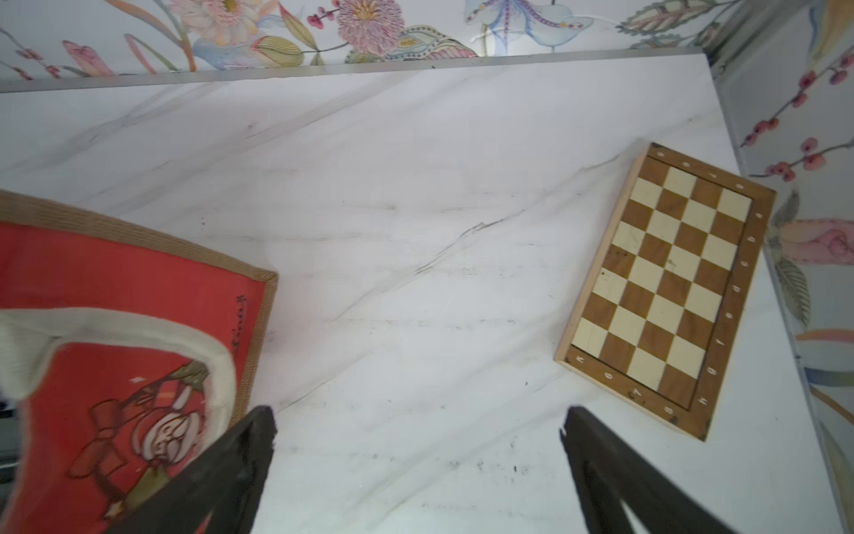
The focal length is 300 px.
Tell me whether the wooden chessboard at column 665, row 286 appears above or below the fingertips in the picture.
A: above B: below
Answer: A
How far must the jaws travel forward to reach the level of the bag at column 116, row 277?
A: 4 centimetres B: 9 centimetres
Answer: B
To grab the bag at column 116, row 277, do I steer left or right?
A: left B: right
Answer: A
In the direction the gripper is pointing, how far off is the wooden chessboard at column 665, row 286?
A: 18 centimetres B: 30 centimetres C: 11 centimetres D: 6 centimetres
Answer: A
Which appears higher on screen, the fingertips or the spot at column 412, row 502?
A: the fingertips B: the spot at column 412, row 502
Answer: A
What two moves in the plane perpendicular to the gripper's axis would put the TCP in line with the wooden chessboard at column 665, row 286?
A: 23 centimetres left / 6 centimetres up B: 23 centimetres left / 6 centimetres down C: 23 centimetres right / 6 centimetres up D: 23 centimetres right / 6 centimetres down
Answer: D
